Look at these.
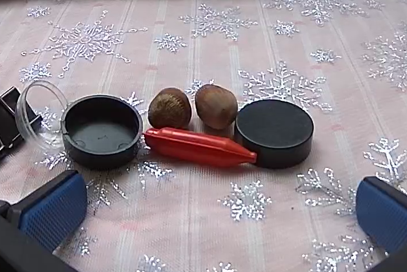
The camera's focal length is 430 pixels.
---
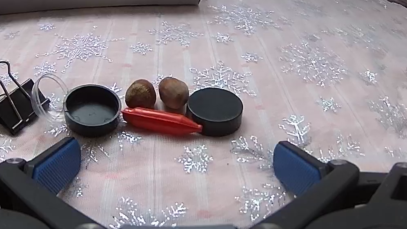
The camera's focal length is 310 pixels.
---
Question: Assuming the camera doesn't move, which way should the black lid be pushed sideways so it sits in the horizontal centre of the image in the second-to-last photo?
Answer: Left.

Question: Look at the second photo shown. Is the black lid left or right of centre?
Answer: Left.

